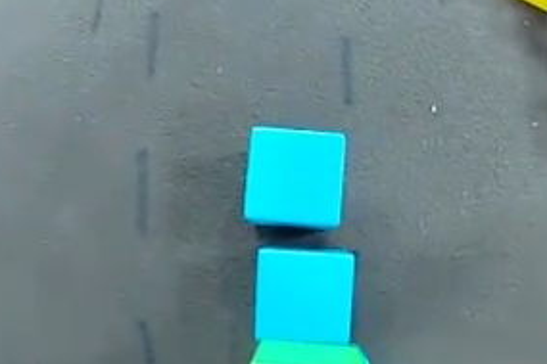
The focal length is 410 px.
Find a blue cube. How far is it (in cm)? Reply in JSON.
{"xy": [296, 167], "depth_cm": 12.5}
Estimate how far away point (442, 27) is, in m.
0.158
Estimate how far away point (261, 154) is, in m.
0.125
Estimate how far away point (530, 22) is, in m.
0.159
